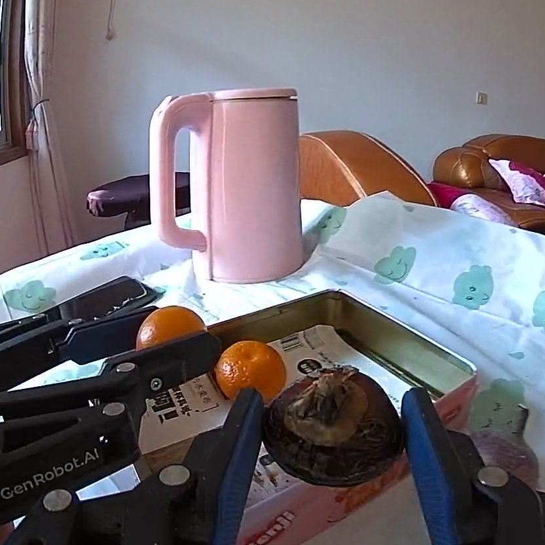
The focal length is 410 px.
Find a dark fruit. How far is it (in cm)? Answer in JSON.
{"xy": [333, 427], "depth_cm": 10.6}
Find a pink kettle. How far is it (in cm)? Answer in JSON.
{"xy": [246, 230], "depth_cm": 43.1}
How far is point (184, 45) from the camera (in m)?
1.902
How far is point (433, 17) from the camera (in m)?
2.248
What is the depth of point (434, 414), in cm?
10.1
